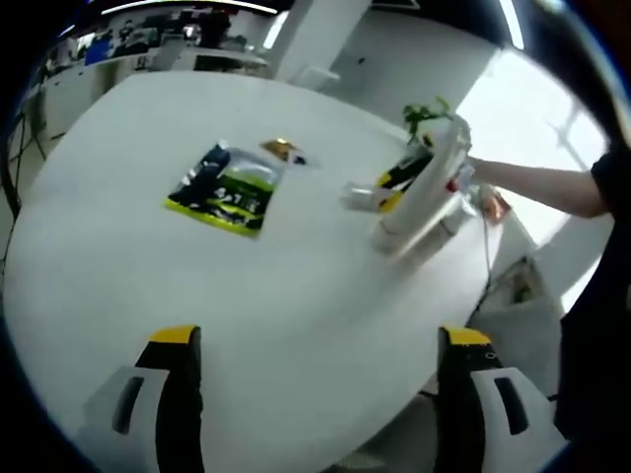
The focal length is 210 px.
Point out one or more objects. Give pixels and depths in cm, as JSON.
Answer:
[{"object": "round white table", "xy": [147, 266], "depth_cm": 13.7}, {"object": "big white tube", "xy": [424, 192], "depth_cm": 21.5}]

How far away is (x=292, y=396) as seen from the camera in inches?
5.00

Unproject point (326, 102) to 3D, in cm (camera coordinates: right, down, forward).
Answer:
(3.1, -62.0, 83.8)

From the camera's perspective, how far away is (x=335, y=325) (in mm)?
186

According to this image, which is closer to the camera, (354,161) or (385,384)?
(385,384)

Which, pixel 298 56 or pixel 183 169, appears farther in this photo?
pixel 298 56

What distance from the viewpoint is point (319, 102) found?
0.778 m

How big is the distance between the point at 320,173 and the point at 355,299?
225 millimetres

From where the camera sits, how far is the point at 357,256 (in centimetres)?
25.9

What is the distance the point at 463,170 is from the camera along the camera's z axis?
0.223m

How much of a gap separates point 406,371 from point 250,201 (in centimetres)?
26.3

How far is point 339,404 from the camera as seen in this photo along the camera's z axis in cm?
13.4

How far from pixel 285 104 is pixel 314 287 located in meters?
0.600

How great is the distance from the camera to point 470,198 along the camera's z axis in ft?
3.349

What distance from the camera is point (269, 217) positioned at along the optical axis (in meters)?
0.238

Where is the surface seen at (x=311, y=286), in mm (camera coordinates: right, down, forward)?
(-9, 50, 203)

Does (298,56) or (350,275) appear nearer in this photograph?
(350,275)

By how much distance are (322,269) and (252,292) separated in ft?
0.264
